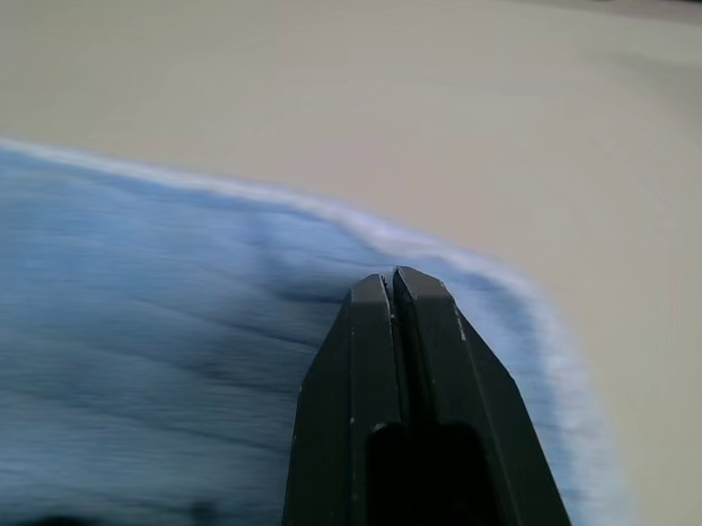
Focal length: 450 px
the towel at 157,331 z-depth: 9.1 centimetres
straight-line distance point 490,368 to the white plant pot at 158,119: no white plant pot in view
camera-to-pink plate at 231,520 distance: pink plate not visible
